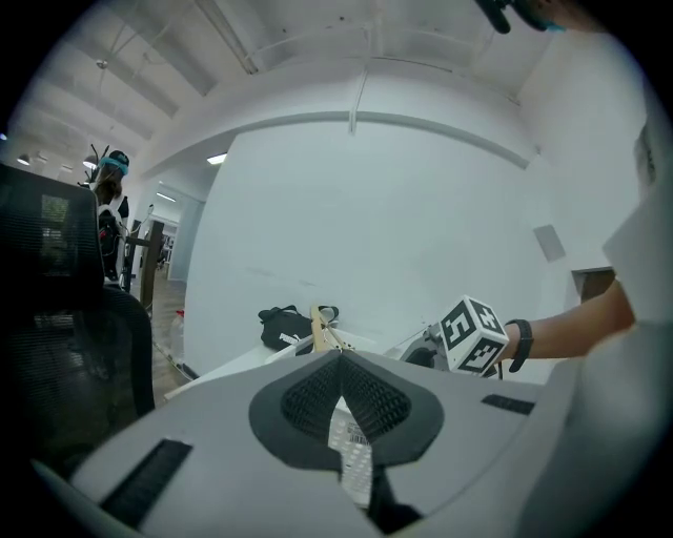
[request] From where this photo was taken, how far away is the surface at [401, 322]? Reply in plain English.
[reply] About 68.6 centimetres.
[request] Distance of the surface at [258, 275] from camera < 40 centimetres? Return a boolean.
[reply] false
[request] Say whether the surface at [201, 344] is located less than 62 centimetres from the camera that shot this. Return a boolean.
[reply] false
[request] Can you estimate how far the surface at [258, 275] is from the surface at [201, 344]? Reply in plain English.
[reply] Best guess: 75.5 centimetres.
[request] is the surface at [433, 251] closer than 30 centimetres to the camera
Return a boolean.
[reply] false
